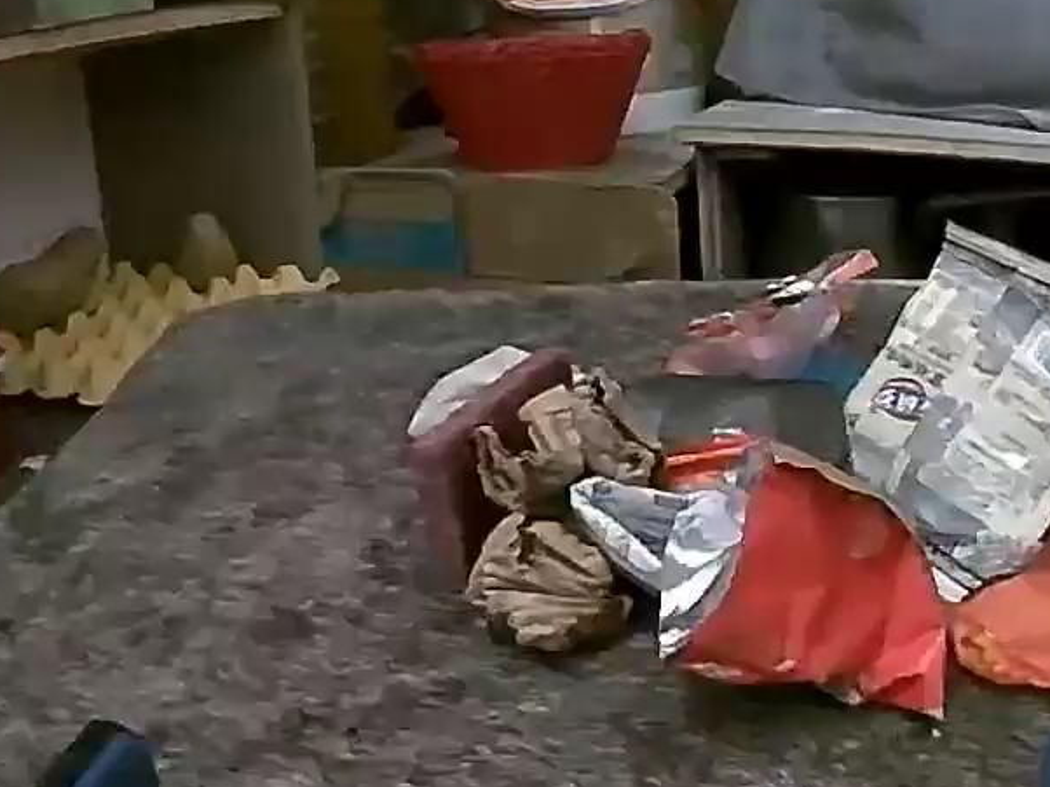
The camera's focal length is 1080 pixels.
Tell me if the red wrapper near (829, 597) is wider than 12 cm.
nope
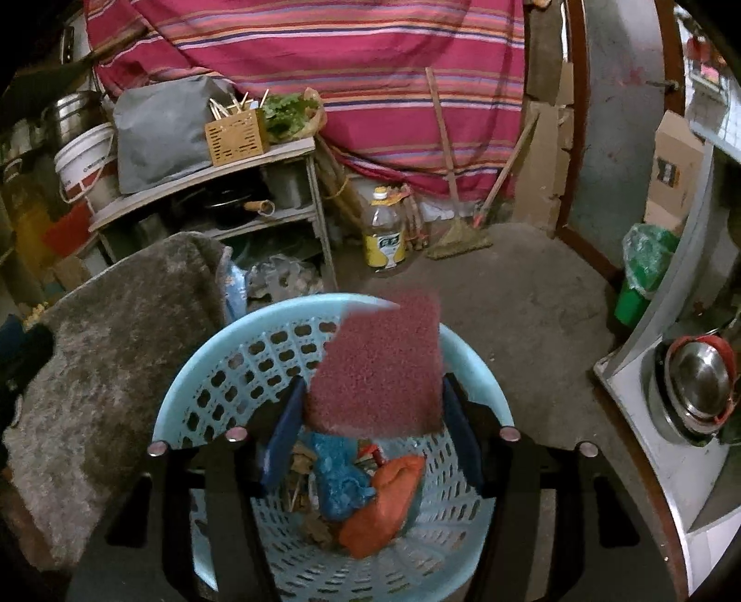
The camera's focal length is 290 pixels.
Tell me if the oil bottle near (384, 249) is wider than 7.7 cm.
yep
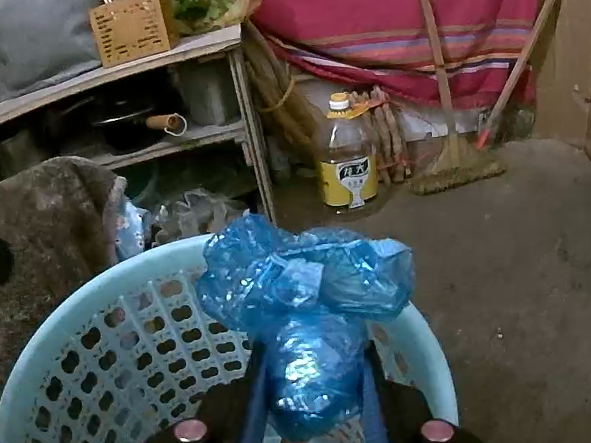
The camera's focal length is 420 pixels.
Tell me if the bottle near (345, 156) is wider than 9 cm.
yep
